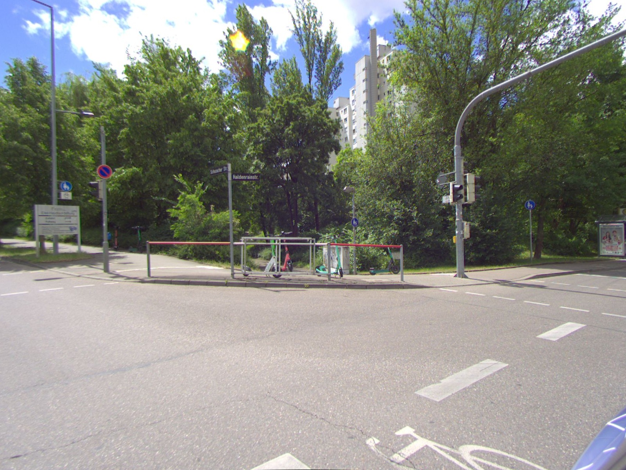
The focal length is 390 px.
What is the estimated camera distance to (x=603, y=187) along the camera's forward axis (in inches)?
793

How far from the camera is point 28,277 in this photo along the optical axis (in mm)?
10766

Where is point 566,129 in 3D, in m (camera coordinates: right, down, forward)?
(12.57, -5.06, 19.39)

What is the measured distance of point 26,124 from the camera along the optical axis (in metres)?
15.3

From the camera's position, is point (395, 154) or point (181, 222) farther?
point (395, 154)

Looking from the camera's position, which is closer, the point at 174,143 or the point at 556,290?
the point at 556,290

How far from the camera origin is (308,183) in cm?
3118

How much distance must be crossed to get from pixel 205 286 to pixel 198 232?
9042 mm

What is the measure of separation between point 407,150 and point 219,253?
37.8 feet

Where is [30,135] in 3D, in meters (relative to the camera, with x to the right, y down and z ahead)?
(-11.08, -3.75, 15.05)

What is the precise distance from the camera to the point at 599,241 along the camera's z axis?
3209 centimetres

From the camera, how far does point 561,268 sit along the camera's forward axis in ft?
48.6

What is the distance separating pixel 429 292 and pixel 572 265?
1099cm

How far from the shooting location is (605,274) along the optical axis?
13937 millimetres

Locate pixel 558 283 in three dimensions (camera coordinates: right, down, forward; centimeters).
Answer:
(692, 132, 1108)

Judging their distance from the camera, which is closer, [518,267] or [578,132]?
[518,267]

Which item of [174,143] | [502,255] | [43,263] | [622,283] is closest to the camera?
[622,283]

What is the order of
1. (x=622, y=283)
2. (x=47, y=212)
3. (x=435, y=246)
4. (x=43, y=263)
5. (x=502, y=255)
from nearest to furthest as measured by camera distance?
(x=622, y=283) → (x=43, y=263) → (x=47, y=212) → (x=502, y=255) → (x=435, y=246)

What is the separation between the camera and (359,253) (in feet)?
65.8

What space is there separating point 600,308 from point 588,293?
2.24 metres

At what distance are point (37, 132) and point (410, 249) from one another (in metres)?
17.9

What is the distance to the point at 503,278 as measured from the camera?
11804 millimetres

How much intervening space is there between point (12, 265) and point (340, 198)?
3254 cm
